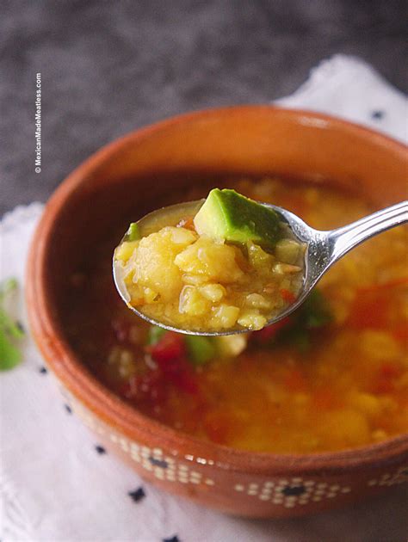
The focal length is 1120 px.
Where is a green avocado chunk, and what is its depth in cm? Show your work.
Location: (238, 219)
Edge pixels: (200, 209), (281, 231)
Size in pixels = √((281 − 200)² + (231 − 209)²) = 84 px
True size ≈ 2.3 cm
Depth = focal length × true size ÷ size in pixels = 1120 × 2.3 ÷ 84 = 30.7 cm
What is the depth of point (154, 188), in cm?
41.2
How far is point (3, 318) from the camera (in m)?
0.393
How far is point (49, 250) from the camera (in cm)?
36.5
